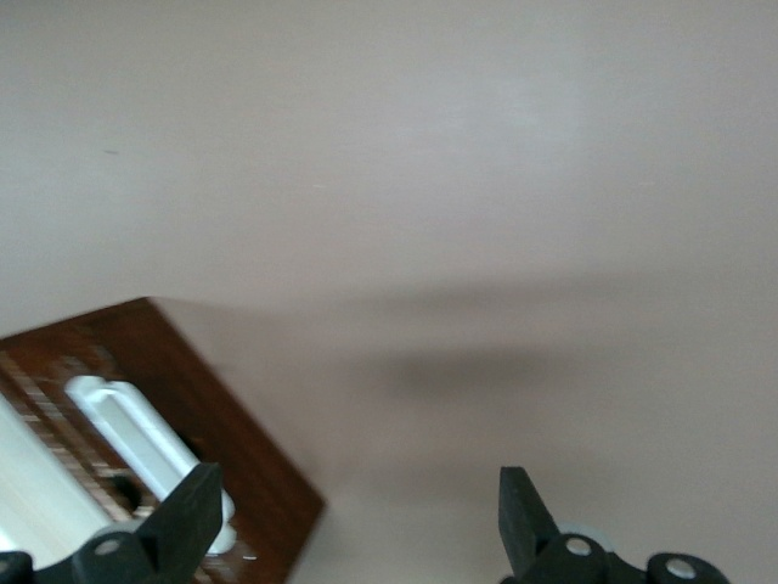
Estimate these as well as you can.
Expressed in the hand's own frame, the displacement to the long white bar handle seen at (147, 451) is 0.213 m left, 0.133 m down and 0.252 m forward.
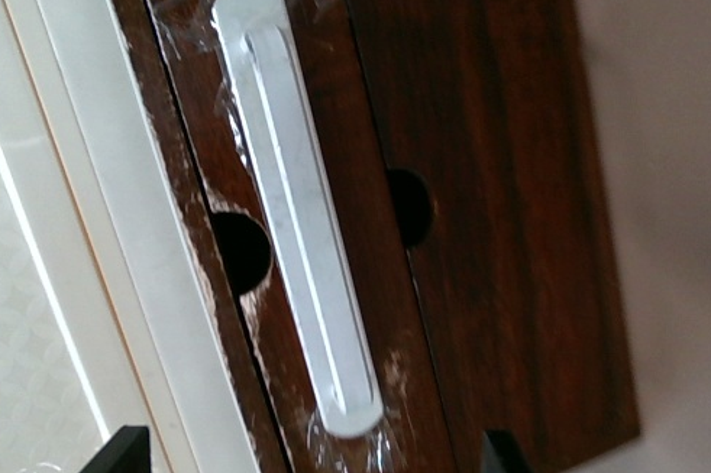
Expressed in the hand's own frame, the displacement to the long white-silver bar handle is 0.010 m left, 0.048 m up and 0.086 m forward.
